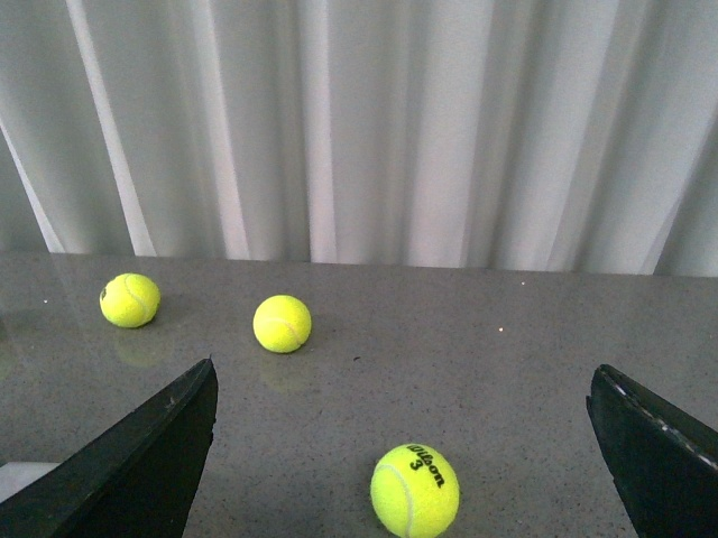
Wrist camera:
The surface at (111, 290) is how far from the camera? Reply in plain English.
The surface at (111, 290) sits 53.8 cm from the camera.
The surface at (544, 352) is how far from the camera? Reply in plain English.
The surface at (544, 352) sits 54.3 cm from the camera.
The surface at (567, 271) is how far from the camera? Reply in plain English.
The surface at (567, 271) sits 74.4 cm from the camera.
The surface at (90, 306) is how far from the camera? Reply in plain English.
The surface at (90, 306) sits 60.6 cm from the camera.
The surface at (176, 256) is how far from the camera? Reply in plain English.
The surface at (176, 256) sits 75.4 cm from the camera.
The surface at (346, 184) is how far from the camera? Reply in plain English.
The surface at (346, 184) sits 66.1 cm from the camera.
